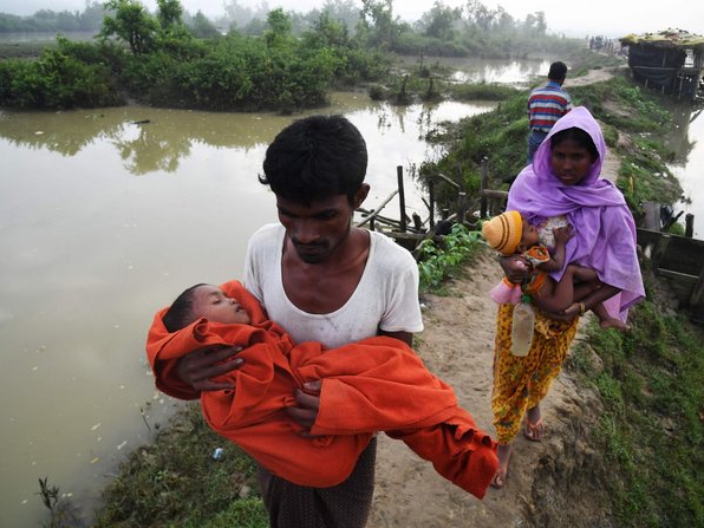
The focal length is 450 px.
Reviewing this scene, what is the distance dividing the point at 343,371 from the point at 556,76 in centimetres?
480

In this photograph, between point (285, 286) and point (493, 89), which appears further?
point (493, 89)

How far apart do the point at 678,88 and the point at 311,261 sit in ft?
82.3

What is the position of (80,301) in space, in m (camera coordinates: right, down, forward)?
(-3.48, 0.49, 5.87)

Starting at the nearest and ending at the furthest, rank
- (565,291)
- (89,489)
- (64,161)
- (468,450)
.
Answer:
1. (468,450)
2. (565,291)
3. (89,489)
4. (64,161)

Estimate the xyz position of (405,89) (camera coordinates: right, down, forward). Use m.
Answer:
(2.42, -7.86, 20.40)

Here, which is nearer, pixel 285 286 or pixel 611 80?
pixel 285 286

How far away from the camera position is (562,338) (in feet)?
7.20

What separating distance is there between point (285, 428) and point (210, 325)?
1.07ft

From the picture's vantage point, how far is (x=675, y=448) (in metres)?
4.04

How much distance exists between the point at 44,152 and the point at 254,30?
4574cm

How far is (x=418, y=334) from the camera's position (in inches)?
165

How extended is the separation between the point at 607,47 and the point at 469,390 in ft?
138

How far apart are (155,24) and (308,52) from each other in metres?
6.69

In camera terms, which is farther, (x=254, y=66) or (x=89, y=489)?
(x=254, y=66)

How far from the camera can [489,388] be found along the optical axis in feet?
11.9

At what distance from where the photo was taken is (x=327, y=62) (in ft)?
64.7

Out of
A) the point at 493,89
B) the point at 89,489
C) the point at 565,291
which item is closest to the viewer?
the point at 565,291

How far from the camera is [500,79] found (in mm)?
27703

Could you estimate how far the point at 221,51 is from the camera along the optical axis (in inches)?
722

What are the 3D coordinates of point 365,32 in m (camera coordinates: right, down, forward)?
(1.03, -17.38, 34.09)

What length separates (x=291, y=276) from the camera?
133cm

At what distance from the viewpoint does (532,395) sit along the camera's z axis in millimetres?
2394
